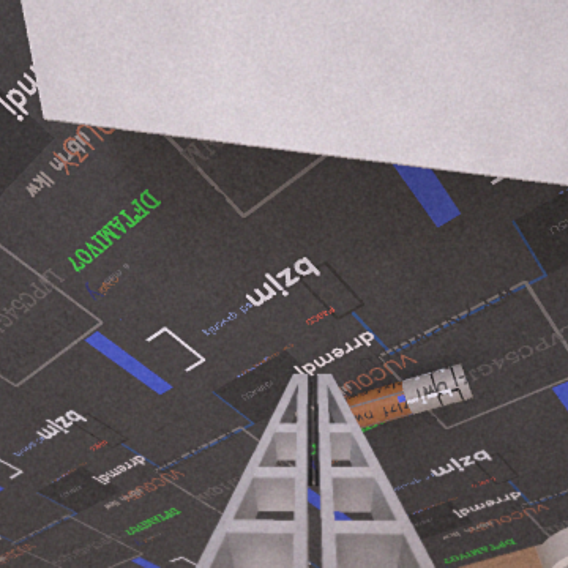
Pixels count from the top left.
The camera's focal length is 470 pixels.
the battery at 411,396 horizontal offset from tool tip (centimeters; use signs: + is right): 5.4
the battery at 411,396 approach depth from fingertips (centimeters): 7.3
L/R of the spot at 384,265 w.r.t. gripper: right
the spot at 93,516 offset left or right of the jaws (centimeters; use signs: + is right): -16.1
